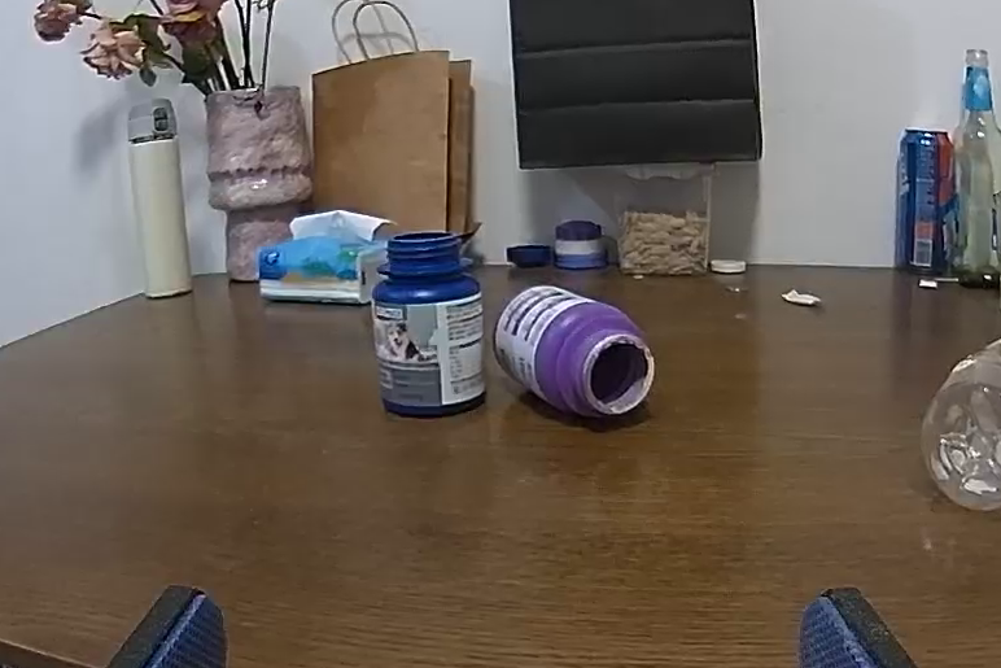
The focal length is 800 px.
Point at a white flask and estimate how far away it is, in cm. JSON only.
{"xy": [161, 214], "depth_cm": 86.1}
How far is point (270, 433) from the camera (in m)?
0.44
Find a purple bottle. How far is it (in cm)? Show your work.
Location: (576, 354)
Opposite edges: (554, 411), (592, 300)
Size in the image = sqrt((592 - 554)**2 + (411 - 300)**2) = 117 px
Physical size ~ 6.2 cm
Distance = focal length * physical size / size in the image = 800 * 6.2 / 117 = 42.4 cm
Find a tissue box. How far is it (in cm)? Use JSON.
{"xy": [320, 269], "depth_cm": 76.4}
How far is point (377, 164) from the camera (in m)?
0.90
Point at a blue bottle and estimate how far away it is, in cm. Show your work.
Location: (431, 324)
Opposite edges: (423, 232), (433, 416)
Size in the image = sqrt((433 - 423)**2 + (416 - 232)**2) = 184 px
Physical size ~ 10.2 cm
Distance = focal length * physical size / size in the image = 800 * 10.2 / 184 = 44.3 cm
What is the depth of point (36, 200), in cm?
110.6
